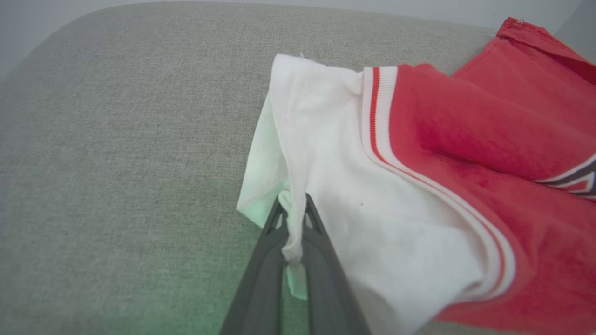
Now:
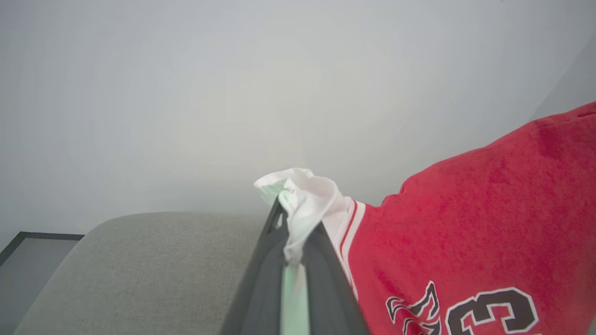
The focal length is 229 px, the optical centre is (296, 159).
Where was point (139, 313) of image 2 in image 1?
[141, 57]
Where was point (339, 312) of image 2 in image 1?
on the gripper
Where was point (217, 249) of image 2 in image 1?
[241, 11]
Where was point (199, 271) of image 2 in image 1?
[219, 26]
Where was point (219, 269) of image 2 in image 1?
[245, 24]
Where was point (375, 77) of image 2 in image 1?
out of view
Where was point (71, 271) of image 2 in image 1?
[58, 38]
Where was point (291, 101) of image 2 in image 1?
out of view
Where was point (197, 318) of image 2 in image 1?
[220, 58]
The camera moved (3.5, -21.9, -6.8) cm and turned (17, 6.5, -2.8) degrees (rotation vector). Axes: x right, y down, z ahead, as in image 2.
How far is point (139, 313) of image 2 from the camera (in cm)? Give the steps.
In image 1: (141, 57)
Lens distortion: too large to triangulate
Depth ≈ 26.1 cm
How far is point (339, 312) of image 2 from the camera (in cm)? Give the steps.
In image 1: it moves with the camera, so can't triangulate
Depth ≈ 5.3 cm
